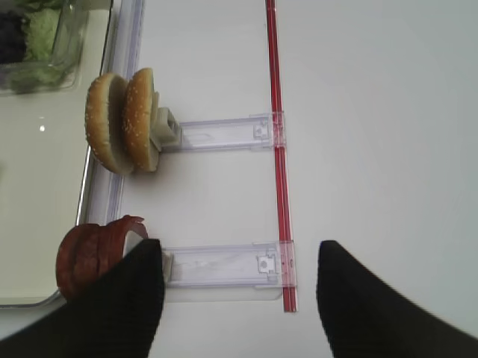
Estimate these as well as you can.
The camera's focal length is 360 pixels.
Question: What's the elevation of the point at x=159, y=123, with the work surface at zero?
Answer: 4 centimetres

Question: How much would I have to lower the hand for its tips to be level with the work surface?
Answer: 20 centimetres

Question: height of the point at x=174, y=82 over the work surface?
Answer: 0 centimetres

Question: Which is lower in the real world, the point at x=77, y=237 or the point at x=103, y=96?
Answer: the point at x=77, y=237

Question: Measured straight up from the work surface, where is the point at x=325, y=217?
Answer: 0 centimetres

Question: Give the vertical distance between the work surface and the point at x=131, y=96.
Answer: 8 centimetres

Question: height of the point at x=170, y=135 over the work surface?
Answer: 2 centimetres

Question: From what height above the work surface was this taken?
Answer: 33 centimetres

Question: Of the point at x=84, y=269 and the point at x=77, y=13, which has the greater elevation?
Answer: the point at x=84, y=269

